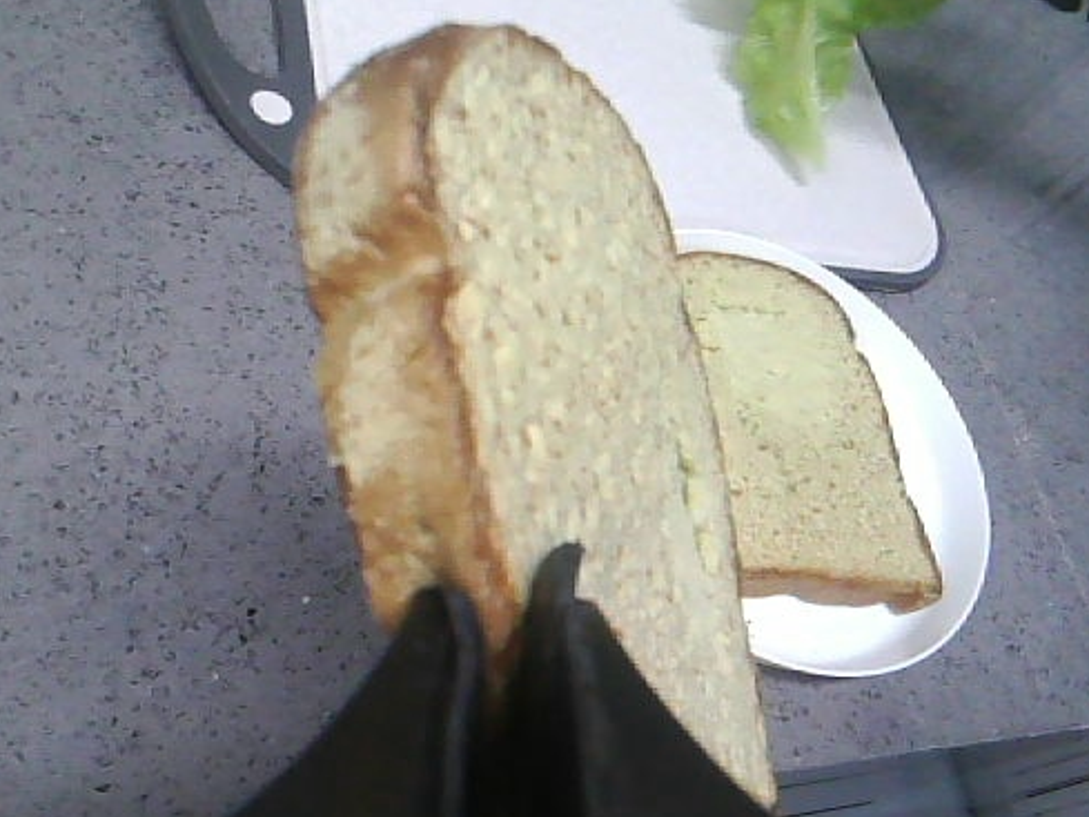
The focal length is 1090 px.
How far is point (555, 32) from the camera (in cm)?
49.1
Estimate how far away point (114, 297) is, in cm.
34.6
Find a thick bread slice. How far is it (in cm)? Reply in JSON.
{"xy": [822, 513], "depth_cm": 38.5}
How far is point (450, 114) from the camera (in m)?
0.124
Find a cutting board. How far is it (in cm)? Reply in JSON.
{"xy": [631, 12], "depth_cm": 52.0}
